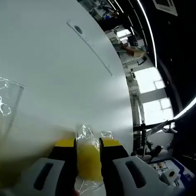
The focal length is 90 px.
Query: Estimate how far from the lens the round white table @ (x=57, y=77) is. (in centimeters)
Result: 12.2
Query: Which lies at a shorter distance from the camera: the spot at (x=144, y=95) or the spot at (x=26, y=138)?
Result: spot at (x=26, y=138)
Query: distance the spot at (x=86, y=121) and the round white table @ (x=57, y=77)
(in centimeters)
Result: 9.3
